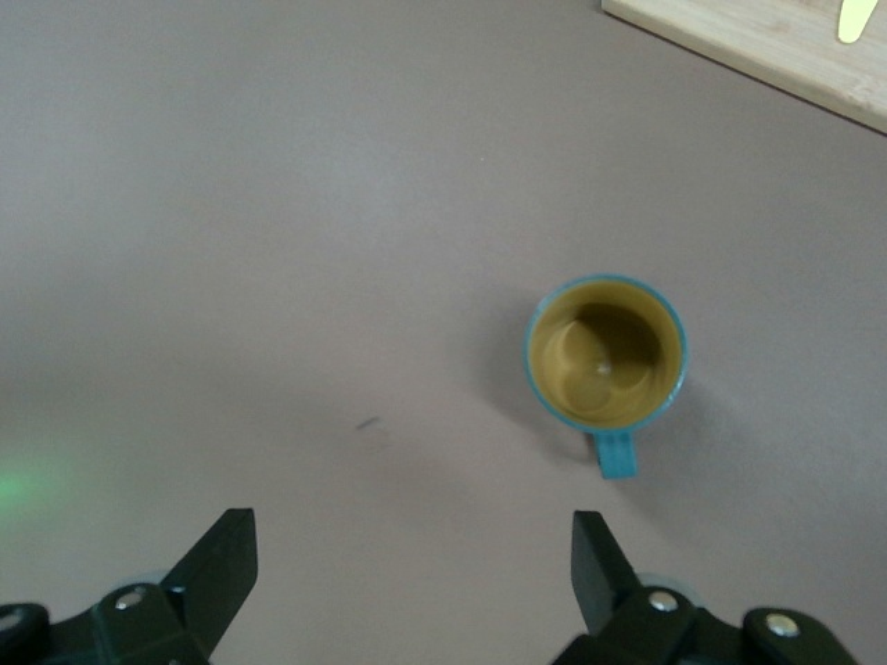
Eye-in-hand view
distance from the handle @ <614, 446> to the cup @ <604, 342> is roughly 0.105 m
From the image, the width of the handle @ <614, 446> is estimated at 0.019 m.
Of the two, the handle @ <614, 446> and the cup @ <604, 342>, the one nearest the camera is the handle.
